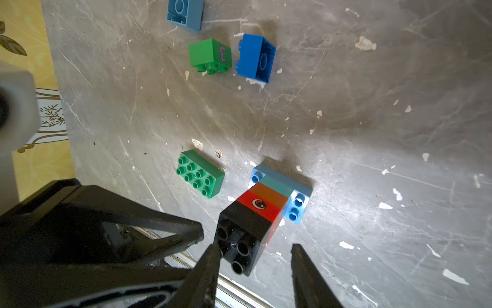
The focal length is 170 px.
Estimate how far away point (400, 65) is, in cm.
13.3
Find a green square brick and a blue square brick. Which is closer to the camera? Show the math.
Green square brick: at (198, 172), depth ≈ 22.3 cm
Blue square brick: at (257, 49), depth ≈ 15.0 cm
Depths: 15.0 < 22.3
Closer: blue square brick
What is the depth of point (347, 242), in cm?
17.6
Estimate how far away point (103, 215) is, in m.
0.106
